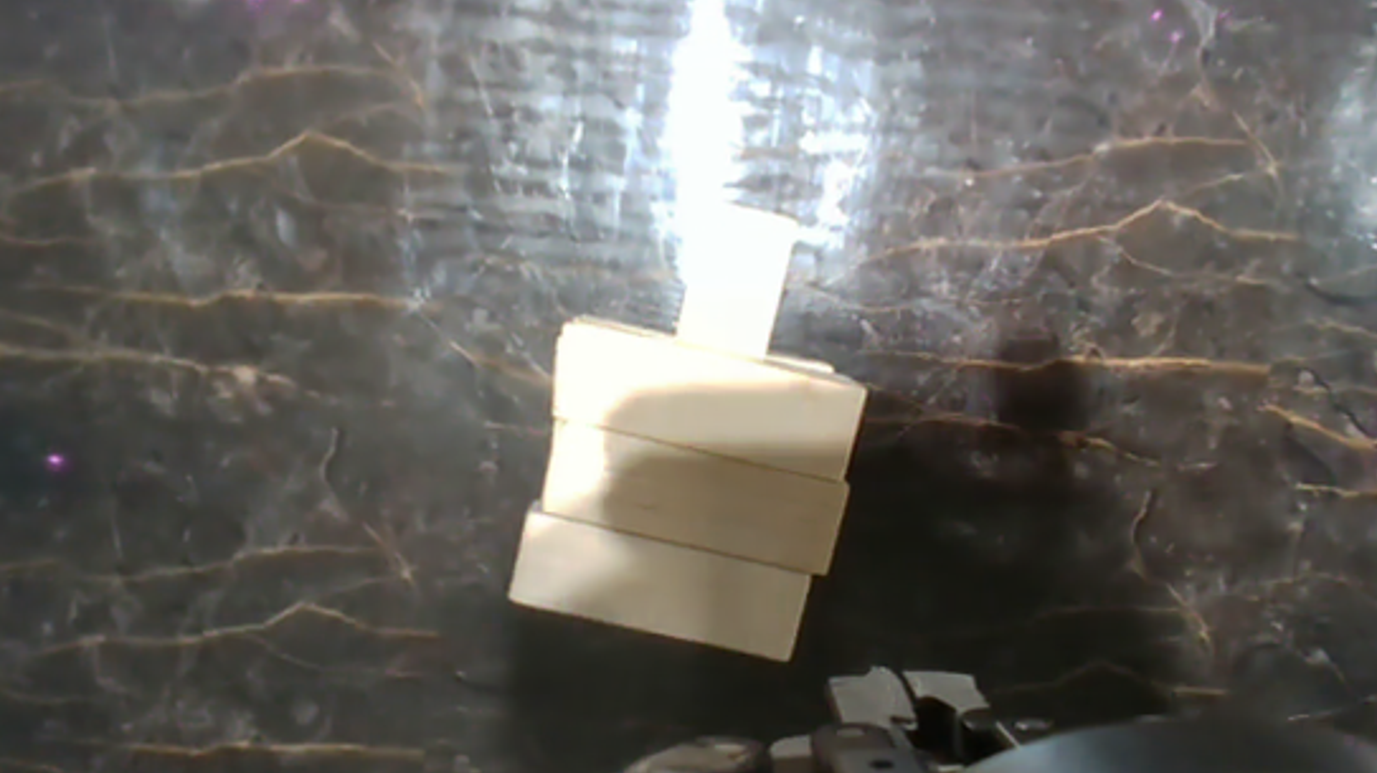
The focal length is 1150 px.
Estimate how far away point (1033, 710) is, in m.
0.377
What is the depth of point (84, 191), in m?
0.348
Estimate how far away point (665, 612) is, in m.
0.297
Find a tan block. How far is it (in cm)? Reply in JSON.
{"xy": [642, 487], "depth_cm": 29.2}
